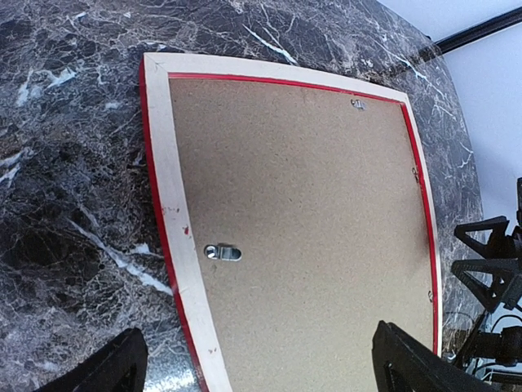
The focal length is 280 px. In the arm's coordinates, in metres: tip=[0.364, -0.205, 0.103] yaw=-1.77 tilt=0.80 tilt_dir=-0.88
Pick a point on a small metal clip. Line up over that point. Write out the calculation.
Small metal clip: pixel (223, 252)
Where the gripper would land: (192, 308)
Offset right in the image ≈ 0.023 m
Offset up in the image ≈ 0.034 m
Image right, in the arm's axes = (cos(yaw), sin(yaw)) = (cos(-1.77), sin(-1.77)) = (-0.198, -0.980)
Image up, in the arm's axes = (-sin(yaw), cos(yaw)) = (0.980, -0.198)
Move = offset right · image right + offset up · image up = 0.023 · (-0.198, -0.980) + 0.034 · (0.980, -0.198) = (0.029, -0.029) m
New position = tip + move = (0.364, -0.205) + (0.029, -0.029) = (0.393, -0.234) m
Distance to move = √(0.029² + (-0.029)²) = 0.041 m
Lined up before the move (within 0.02 m)? 0.041 ≥ 0.02, so no
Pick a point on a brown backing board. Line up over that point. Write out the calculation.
Brown backing board: pixel (298, 177)
Where the gripper would land: (192, 308)
Offset right in the image ≈ 0.084 m
Offset up in the image ≈ 0.088 m
Image right, in the arm's axes = (cos(yaw), sin(yaw)) = (cos(-1.77), sin(-1.77)) = (-0.198, -0.980)
Image up, in the arm's axes = (-sin(yaw), cos(yaw)) = (0.980, -0.198)
Move = offset right · image right + offset up · image up = 0.084 · (-0.198, -0.980) + 0.088 · (0.980, -0.198) = (0.070, -0.100) m
New position = tip + move = (0.364, -0.205) + (0.070, -0.100) = (0.434, -0.305) m
Distance to move = √(0.070² + (-0.100)²) = 0.122 m
Lined up before the move (within 0.02 m)? 0.122 ≥ 0.02, so no
